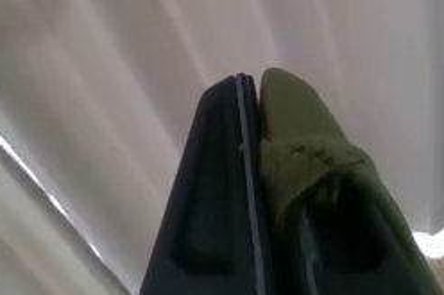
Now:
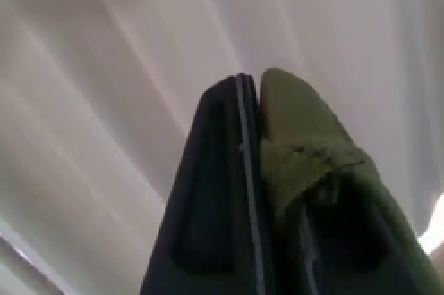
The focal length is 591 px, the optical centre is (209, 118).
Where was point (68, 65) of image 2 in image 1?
[114, 28]
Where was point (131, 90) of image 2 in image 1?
[168, 58]
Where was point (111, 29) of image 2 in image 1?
out of view
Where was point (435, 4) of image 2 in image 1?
out of view
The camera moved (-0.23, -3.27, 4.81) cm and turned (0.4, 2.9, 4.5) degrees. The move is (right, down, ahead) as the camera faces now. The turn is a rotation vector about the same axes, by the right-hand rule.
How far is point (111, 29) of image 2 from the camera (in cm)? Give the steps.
In image 1: out of view, so can't triangulate
Estimated depth ≈ 68.7 cm
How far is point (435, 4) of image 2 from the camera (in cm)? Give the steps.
In image 1: out of view, so can't triangulate
Estimated depth ≈ 83.5 cm
